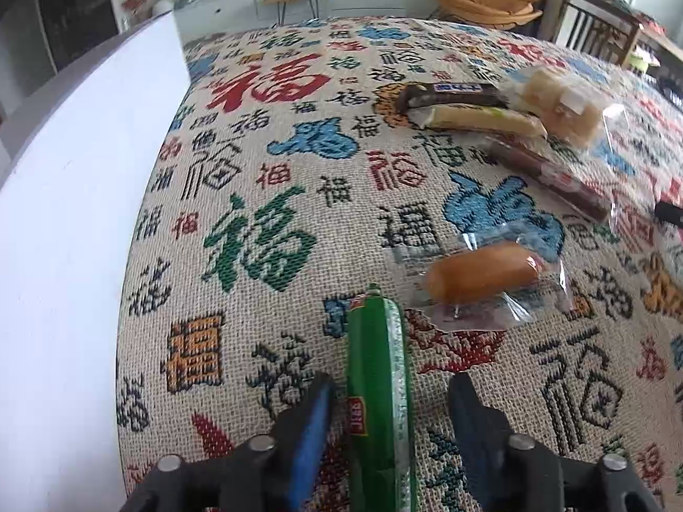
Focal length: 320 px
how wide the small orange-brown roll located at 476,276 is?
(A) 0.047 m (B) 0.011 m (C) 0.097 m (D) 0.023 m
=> (D) 0.023 m
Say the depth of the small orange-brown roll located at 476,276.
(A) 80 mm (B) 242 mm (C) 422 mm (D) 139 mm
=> (D) 139 mm
